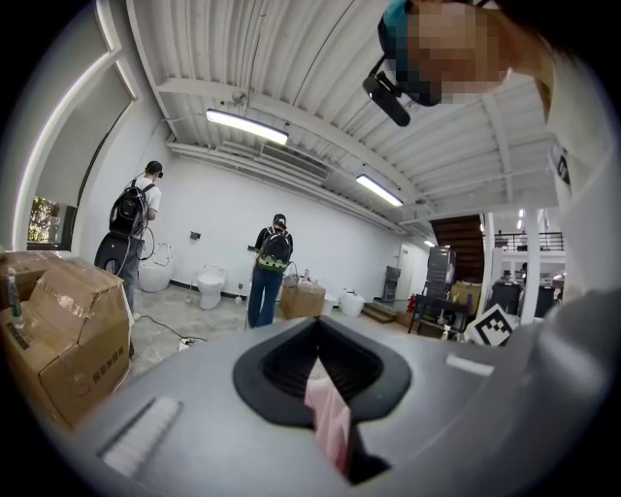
Question: What's the camera-distance offset of point (445, 280) beyond point (256, 116), in m? Roughly is fine. Tell me briefly.
Answer: Roughly 0.8 m.

Question: Out of point (367, 245) and point (367, 138), which one is the farther away? Tell me briefly.
Answer: Point (367, 245) is deeper.

Question: How far off is point (268, 141) from whoever took this picture, in m? Roughly is fine. Tell me briefly.
Answer: Looks like 2.1 m.

Question: How far into the scene is point (256, 303), counting from the camera, in m? Roughly is fine. Tell me briefly.
Answer: Maybe 1.6 m.

Question: Depth reading at point (192, 257), in m? Roughly is fine. Tell me briefly.
Answer: Point (192, 257) sits about 2.2 m away.

Question: Find the distance between point (256, 303) and point (445, 280). Measure in m. Roughly is fine. Tell me briefly.
Answer: It comes to 3.6 m.

Question: In the actual world, point (367, 245) is how far from point (367, 138), in m? Roughly is fine. Tell me briefly.
Answer: roughly 2.8 m

